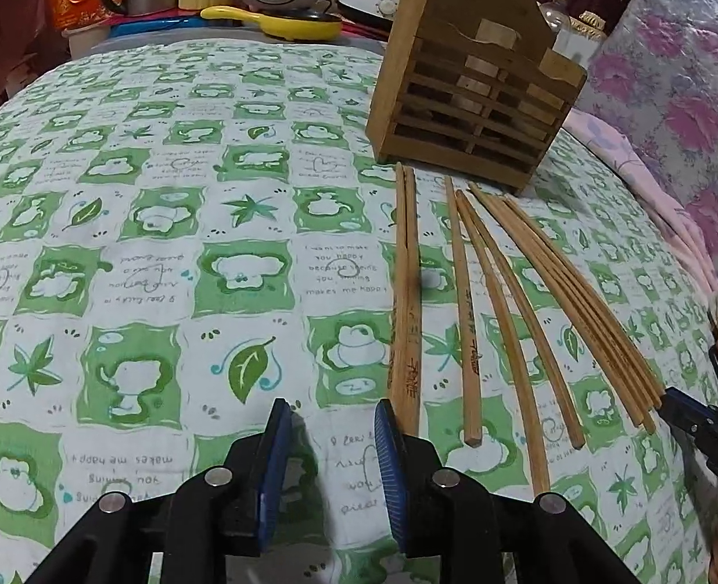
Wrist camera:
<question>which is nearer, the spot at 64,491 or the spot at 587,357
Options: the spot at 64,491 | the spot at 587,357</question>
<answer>the spot at 64,491</answer>
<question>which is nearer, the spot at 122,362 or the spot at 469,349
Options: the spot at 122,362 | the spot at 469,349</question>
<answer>the spot at 122,362</answer>
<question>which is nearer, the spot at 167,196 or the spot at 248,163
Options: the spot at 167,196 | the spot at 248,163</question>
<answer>the spot at 167,196</answer>
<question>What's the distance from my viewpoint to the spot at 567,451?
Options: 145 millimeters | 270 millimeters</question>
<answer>145 millimeters</answer>
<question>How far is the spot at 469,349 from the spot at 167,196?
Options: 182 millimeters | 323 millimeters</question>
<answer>182 millimeters</answer>
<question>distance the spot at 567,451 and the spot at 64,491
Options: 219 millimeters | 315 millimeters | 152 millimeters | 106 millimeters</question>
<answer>219 millimeters</answer>
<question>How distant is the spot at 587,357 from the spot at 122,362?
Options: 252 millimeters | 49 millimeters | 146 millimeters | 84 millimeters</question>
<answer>252 millimeters</answer>
